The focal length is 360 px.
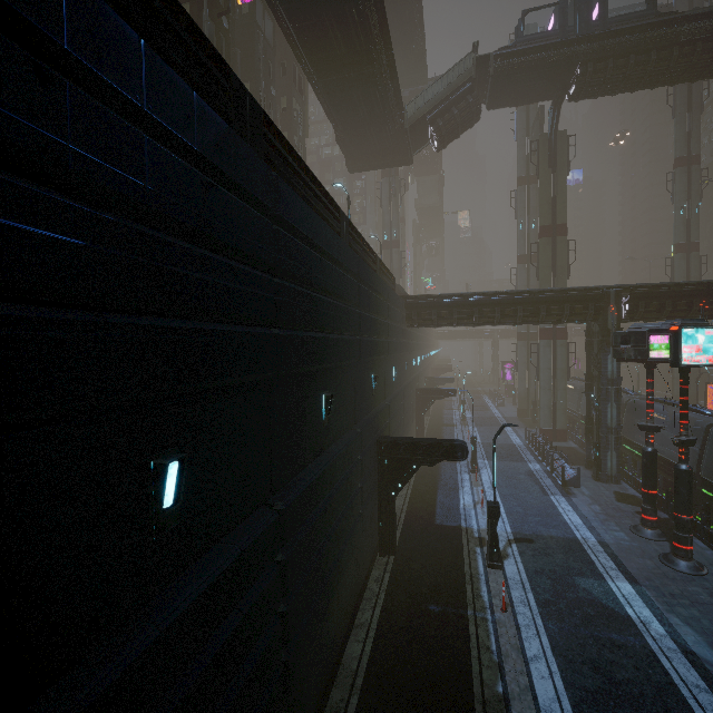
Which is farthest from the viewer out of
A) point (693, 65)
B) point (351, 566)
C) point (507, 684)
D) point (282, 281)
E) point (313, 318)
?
point (693, 65)

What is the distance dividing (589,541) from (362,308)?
47.4ft

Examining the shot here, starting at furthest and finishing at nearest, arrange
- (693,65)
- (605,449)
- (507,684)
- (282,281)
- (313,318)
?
(693,65) > (605,449) > (507,684) > (313,318) > (282,281)

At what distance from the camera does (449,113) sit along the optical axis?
28.4 meters

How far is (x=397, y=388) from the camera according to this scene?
22344 millimetres

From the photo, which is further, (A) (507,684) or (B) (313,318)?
(A) (507,684)

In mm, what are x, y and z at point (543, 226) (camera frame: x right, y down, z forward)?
(16439, -11434, 31406)

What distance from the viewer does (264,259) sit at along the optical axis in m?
5.85

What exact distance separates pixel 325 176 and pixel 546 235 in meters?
50.2

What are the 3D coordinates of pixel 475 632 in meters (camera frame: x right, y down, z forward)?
(3.63, 8.43, 10.90)

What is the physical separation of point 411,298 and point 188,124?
2151 centimetres

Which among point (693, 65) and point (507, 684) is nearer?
point (507, 684)

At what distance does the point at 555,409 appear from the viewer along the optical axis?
31516mm

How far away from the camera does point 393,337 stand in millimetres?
19703

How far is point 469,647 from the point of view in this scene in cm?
1034

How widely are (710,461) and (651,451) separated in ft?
14.5

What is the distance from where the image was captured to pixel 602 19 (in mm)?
24703

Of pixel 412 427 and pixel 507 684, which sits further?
pixel 412 427

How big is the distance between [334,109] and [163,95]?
2714cm

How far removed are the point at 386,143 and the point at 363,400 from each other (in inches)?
1038

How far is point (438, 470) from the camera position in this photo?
25016 millimetres

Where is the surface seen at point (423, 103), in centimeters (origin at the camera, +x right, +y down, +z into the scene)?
(537, -2018, 2839)

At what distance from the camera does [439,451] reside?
14156 mm
